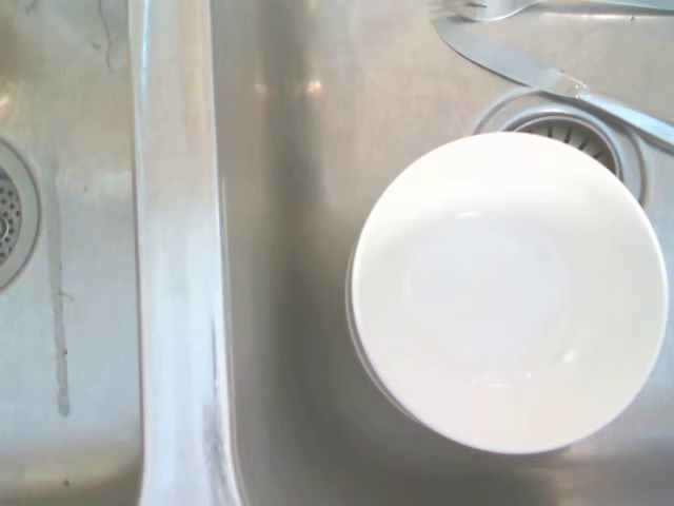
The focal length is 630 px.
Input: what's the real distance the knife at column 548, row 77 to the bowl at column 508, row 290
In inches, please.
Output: 7.0 inches
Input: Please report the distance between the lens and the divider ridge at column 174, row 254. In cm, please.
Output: 21.9 centimeters
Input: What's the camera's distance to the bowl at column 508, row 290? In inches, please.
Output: 13.1 inches
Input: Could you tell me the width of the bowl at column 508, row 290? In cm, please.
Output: 15.4 centimeters
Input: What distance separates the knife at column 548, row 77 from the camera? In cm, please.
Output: 42.9 centimeters
